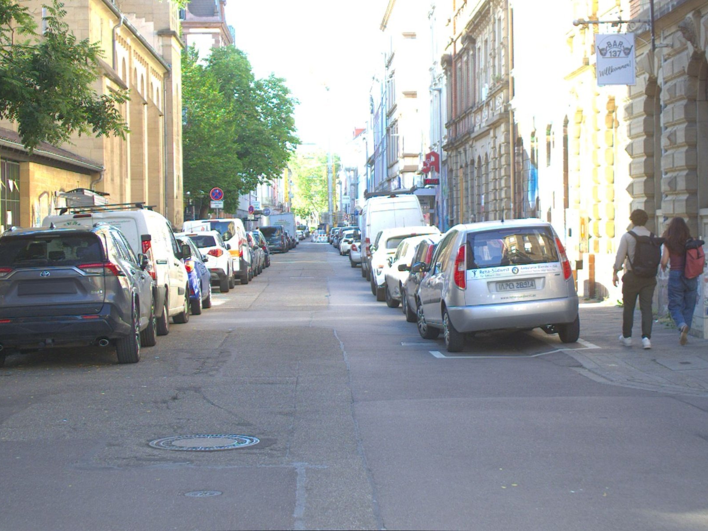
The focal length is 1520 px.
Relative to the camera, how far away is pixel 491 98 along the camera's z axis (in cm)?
5121

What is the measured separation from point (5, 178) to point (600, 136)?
41.1ft

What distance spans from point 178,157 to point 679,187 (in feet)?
159

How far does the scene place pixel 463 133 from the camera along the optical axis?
198ft

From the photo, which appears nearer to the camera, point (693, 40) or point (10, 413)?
point (10, 413)

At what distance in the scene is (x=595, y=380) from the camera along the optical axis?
15395mm

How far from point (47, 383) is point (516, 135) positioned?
91.9 ft

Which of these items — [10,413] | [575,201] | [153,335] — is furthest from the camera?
[575,201]

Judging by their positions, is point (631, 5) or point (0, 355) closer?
point (0, 355)

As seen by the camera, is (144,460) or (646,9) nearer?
(144,460)

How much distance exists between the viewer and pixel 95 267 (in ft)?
55.8

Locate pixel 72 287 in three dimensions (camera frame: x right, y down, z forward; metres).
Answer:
(-3.16, 0.25, 16.98)

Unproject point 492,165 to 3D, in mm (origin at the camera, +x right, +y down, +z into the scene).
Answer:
(4693, -3366, 51499)

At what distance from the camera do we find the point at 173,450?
10673mm

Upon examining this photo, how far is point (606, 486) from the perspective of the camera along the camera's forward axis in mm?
8888

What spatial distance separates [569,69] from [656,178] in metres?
9.68

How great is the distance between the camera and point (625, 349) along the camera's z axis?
713 inches

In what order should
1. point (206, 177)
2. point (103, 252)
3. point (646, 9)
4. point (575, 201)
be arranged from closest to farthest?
point (103, 252), point (646, 9), point (575, 201), point (206, 177)

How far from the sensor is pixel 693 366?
16.4 m

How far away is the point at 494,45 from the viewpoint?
5030 cm

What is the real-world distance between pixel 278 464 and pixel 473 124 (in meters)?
48.2

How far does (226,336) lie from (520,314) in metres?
5.30

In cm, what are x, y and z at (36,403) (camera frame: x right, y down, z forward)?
(-285, 123, 1356)
